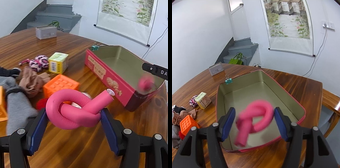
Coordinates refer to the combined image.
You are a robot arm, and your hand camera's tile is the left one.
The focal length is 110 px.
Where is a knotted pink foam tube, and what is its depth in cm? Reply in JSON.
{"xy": [72, 111], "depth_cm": 10.9}
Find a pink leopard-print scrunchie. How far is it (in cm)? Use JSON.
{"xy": [39, 63], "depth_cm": 31.9}
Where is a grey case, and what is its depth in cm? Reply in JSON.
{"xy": [46, 32], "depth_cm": 54.9}
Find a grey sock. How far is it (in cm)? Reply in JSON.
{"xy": [15, 106], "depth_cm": 17.0}
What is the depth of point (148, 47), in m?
1.040
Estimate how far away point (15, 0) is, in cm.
127.1
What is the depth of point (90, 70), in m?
0.358
